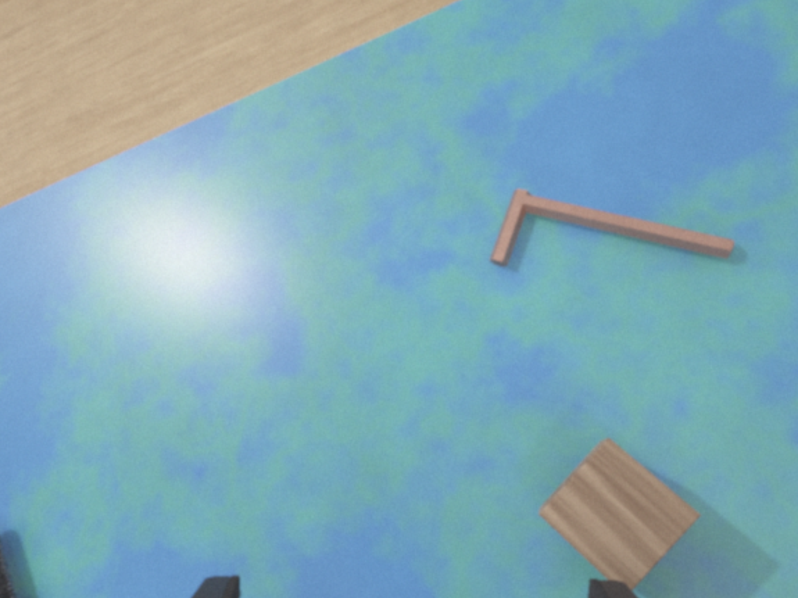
Using the camera on my hand, how far up or down is the bolt from where I point, in mm? Roughly is fine.

Should be 61 millimeters down.

In this wrist-cam shot, is the hex key on the left or the right side of the fingers?

That's right.

From the wrist camera, does the bolt show up left or right of the gripper?

Should be left.

how far is the hex key off the gripper line vertically in the hand cam
I need it in mm. Roughly is fine.

Target offset 97 millimeters up.

